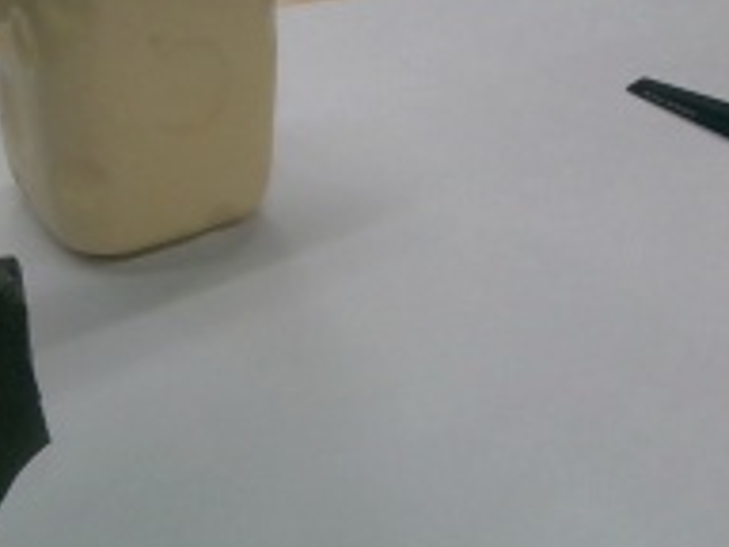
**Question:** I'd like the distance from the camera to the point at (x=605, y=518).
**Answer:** 0.216 meters.

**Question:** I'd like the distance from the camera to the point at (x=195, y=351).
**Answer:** 0.249 meters.

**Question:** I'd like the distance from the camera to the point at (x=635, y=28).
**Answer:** 0.525 meters.

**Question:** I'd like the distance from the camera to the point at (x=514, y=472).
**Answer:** 0.225 meters.

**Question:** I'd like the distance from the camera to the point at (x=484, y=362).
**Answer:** 0.258 meters.

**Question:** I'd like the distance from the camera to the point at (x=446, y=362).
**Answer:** 0.256 meters.

